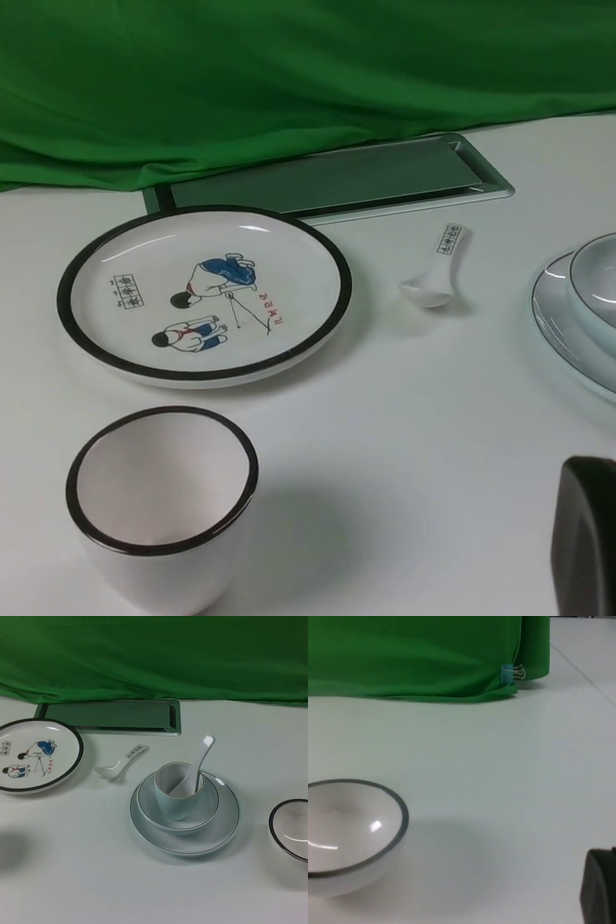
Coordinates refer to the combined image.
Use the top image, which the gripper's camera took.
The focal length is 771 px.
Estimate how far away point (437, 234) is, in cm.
60.2
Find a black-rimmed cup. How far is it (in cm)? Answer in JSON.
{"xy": [161, 496], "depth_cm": 36.1}
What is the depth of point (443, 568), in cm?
37.5
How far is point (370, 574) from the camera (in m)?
0.372
